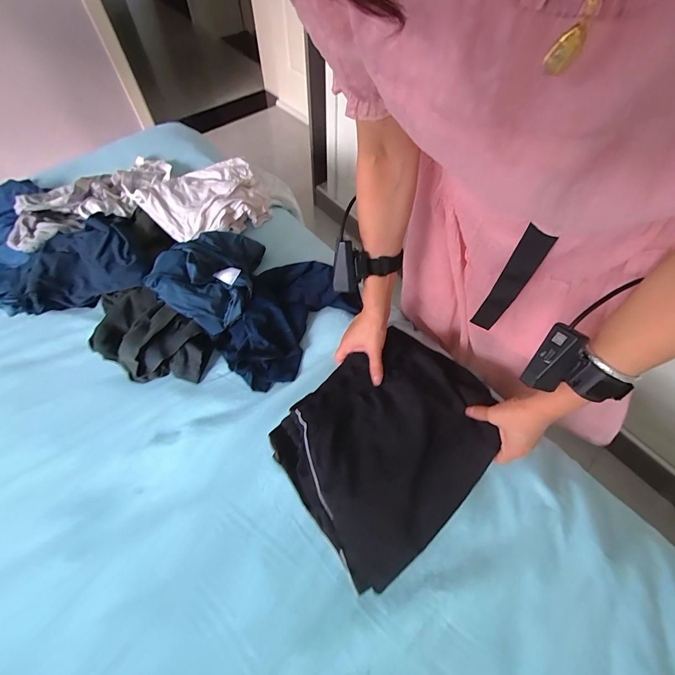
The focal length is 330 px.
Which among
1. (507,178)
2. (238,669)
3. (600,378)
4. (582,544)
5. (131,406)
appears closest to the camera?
(507,178)

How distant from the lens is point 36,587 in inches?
16.23

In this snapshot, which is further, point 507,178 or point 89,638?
point 89,638

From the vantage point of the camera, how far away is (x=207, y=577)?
0.413 m

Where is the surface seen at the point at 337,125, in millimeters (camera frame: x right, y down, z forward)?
(1, -733, 1143)

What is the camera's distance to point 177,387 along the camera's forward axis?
1.780 ft

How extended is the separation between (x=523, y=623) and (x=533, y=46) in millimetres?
552

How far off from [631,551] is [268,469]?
0.505m

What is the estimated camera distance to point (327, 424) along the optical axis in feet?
1.565

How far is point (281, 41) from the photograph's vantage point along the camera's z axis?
5.479ft

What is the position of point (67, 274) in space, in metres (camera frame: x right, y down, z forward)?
(-0.486, -0.114, 0.594)

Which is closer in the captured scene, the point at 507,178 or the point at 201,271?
the point at 507,178

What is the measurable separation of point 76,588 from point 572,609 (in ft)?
2.009

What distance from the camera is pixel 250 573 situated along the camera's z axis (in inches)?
16.57

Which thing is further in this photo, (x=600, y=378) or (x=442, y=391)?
(x=442, y=391)

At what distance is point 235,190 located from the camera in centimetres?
69.8

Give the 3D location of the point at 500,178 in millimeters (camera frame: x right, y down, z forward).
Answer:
(93, -90, 187)

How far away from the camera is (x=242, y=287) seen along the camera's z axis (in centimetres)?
54.7

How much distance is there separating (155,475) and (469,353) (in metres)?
0.542

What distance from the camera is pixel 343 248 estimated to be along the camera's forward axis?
418 millimetres

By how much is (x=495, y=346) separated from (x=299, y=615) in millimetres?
473

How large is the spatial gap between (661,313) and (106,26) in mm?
2150

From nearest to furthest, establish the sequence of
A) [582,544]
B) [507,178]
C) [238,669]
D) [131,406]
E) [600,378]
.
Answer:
[507,178]
[600,378]
[238,669]
[582,544]
[131,406]
